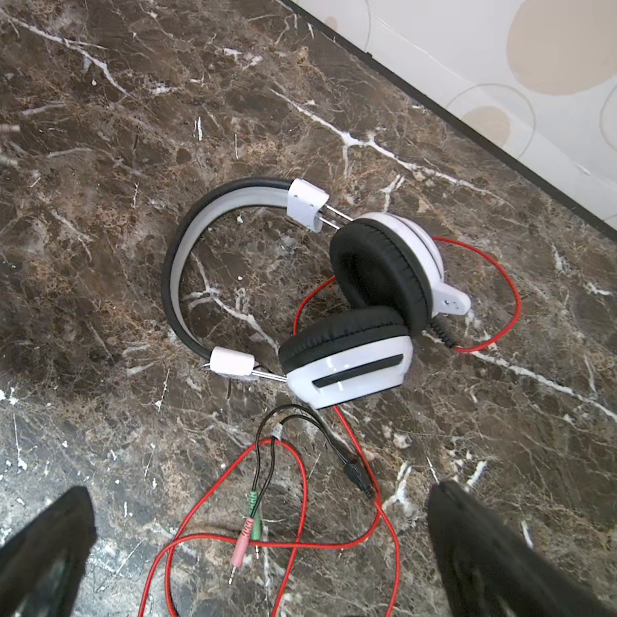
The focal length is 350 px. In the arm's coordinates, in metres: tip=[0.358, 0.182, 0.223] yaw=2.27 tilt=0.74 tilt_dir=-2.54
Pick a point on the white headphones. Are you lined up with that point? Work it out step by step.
White headphones: at (347, 358)
Going straight down, the gripper lands at: (236, 436)
Error right in the picture ≈ 0.068 m
Error up in the picture ≈ 0.050 m
Picture right, in the arm's axes = (cos(yaw), sin(yaw)) = (cos(2.27), sin(2.27)) = (-0.644, 0.765)
Picture up, in the arm's axes = (-sin(yaw), cos(yaw)) = (-0.765, -0.644)
Move = error right × picture right + error up × picture up = 0.068 × (-0.644, 0.765) + 0.050 × (-0.765, -0.644) = (-0.082, 0.020) m
Goal = tip + move = (0.358, 0.182) + (-0.082, 0.020) = (0.276, 0.202) m
Distance to move = √((-0.082)² + 0.020²) = 0.084 m
Lined up (within 0.02 m)? 0.084 ≥ 0.02, so no
